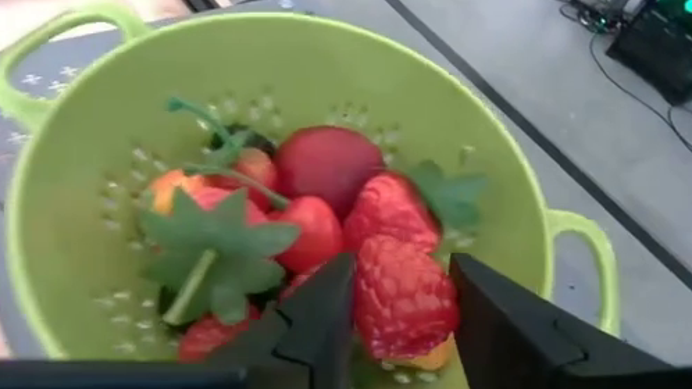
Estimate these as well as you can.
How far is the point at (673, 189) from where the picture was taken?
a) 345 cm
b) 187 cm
b)
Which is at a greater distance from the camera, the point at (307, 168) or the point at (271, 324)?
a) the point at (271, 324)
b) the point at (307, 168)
b)
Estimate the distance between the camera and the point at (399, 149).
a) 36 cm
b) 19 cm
b)
